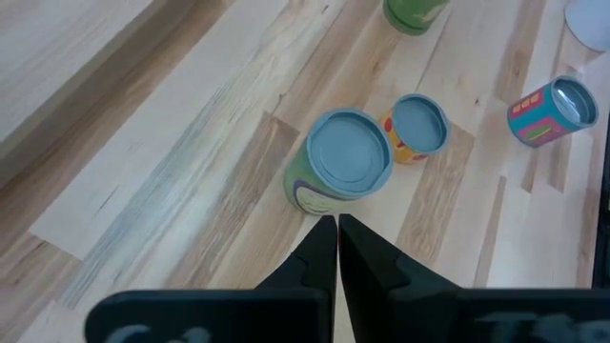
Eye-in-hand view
I'm wondering how far the surface at 240,205 is from the surface at 327,172. Round it. Tell me briefly.
Answer: Roughly 9 centimetres.
Relative to the camera, is the surface at 240,205 nearer than the surface at 530,167? (yes/no)
Answer: Yes.
Tell me the distance from the viewpoint to the surface at 327,172. Round it. Tell me briefly.
Answer: The camera is 21 centimetres from the surface at 327,172.
Tell me how far into the scene the surface at 353,17 sits, measured from the camera. Round it. Tell me briefly.
Answer: Maybe 37 centimetres.
what is distance between the surface at 237,48 and the surface at 353,17
Round it. Tell me briefly.
Answer: 15 centimetres or so.
Is it the case that the surface at 480,124 is closer to the camera than the surface at 237,48? (yes/no)
Answer: No.
Q: distance between the surface at 480,124 and the surface at 530,167? Round it. Tell me briefly.
Answer: Roughly 8 centimetres.
